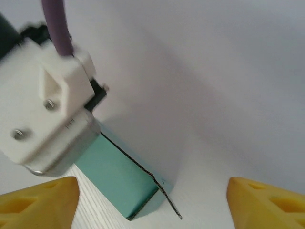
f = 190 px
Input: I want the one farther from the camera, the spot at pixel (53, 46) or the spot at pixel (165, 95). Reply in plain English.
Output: Comparing how far the spot at pixel (53, 46) and the spot at pixel (165, 95) are from the camera, the farther is the spot at pixel (165, 95).
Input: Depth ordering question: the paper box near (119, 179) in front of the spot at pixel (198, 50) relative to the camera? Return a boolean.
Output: True
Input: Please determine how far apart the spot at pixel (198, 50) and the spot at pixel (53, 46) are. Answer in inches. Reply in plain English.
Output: Between the spot at pixel (198, 50) and the spot at pixel (53, 46), the distance is 10.2 inches.
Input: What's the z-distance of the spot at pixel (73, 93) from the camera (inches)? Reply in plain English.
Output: The depth of the spot at pixel (73, 93) is 3.7 inches.
